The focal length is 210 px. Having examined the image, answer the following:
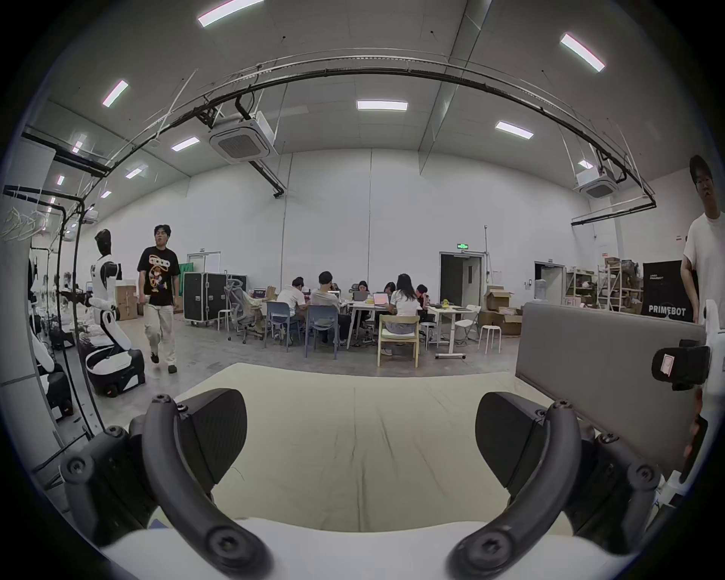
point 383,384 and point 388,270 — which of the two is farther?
point 388,270

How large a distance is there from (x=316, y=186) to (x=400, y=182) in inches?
102.60

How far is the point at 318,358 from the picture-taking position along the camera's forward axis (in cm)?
306.2

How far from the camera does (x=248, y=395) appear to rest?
0.945 metres

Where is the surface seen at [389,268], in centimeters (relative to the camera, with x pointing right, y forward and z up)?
(77.8, 608.2, 64.8)

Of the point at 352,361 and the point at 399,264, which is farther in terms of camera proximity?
the point at 399,264

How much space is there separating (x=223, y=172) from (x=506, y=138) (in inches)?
379.91

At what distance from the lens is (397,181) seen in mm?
6019

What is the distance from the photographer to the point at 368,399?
1024 mm

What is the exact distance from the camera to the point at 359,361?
3009 mm

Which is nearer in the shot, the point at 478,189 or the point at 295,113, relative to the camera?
the point at 295,113

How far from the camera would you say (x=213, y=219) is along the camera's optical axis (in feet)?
20.397

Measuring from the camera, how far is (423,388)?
114.3cm

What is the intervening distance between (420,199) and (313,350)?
5260mm

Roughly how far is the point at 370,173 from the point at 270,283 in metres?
4.602

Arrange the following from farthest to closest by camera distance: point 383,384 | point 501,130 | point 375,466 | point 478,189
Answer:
point 478,189
point 501,130
point 383,384
point 375,466

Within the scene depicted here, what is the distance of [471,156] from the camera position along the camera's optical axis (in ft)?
19.002

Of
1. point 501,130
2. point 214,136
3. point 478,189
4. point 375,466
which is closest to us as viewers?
point 375,466

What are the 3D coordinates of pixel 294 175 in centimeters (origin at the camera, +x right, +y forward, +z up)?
(-219.8, 610.6, 374.6)

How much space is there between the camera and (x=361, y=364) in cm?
290.8

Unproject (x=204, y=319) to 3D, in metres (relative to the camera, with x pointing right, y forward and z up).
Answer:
(-3.736, 4.170, -0.679)

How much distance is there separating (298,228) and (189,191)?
549.9 cm

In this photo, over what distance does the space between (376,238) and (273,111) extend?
4.653m
